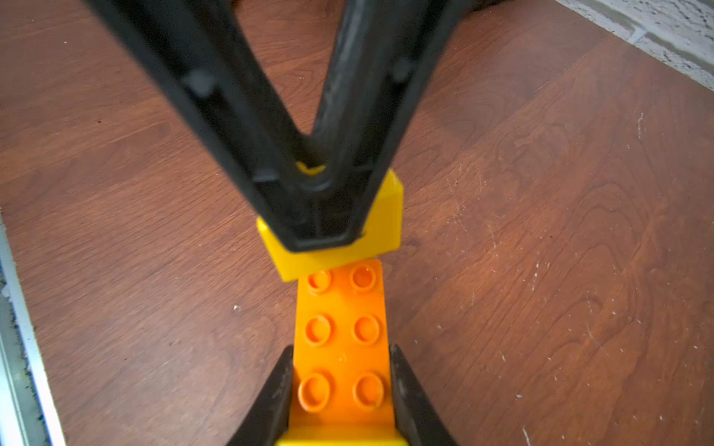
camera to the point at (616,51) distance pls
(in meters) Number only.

0.362

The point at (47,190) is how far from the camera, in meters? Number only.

0.157

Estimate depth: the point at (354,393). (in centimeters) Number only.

7.3

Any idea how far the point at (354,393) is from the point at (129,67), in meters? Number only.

0.289

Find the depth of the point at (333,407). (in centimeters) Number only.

7.2

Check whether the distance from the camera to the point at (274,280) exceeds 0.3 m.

Nope

